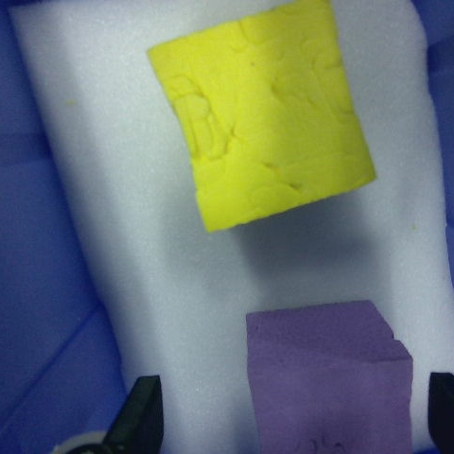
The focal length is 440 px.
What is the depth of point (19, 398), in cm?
14.3
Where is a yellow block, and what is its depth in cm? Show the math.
Location: (256, 87)
Edge pixels: (236, 21), (295, 205)
Size in pixels = √((295 − 236)² + (205 − 21)²) = 193 px
Real size ≈ 6.2 cm
Distance from the camera = focal length × real size ÷ size in pixels = 440 × 6.2 ÷ 193 = 14.1 cm
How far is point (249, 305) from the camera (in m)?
0.220
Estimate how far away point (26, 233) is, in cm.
16.7
